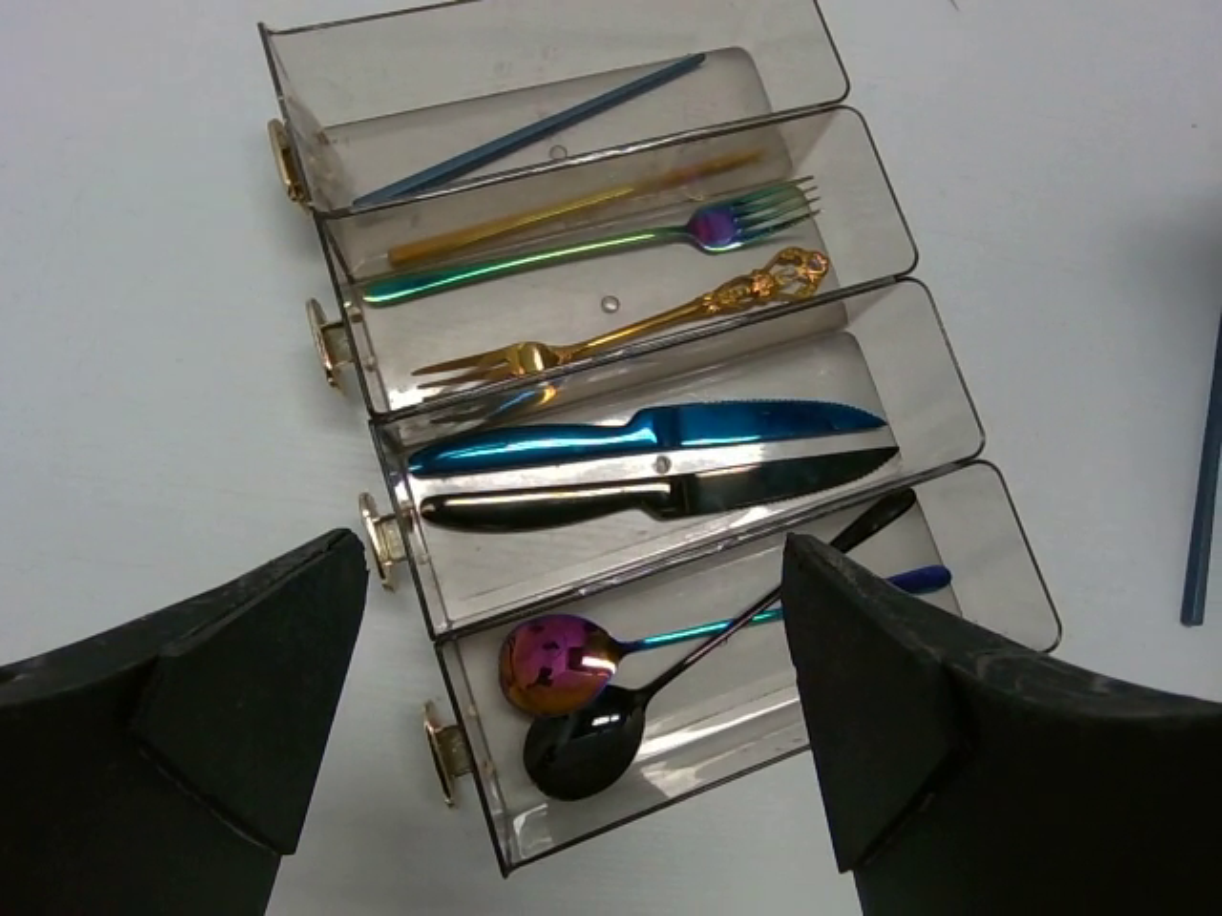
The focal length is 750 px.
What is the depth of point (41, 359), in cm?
31.1
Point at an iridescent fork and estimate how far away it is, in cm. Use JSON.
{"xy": [732, 224], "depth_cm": 36.0}
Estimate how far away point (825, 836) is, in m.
0.320
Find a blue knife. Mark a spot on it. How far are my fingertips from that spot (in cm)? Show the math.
Where the fingertips would meet: pixel (569, 549), depth ≈ 14.9 cm
Blue knife: pixel (722, 420), depth ≈ 34.0 cm
Ahead = object depth − fingertip depth = 34.0 − 14.9 = 19.1 cm
Right of the fingertips ≈ 6.3 cm
Down from the fingertips ≈ -3.7 cm
Distance = √(ahead² + right² + down²) = √(19.1² + 6.3² + (-3.7)²) = 20.4 cm
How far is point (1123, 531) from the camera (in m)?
0.363
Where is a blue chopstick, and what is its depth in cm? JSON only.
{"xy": [506, 144], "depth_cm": 35.3}
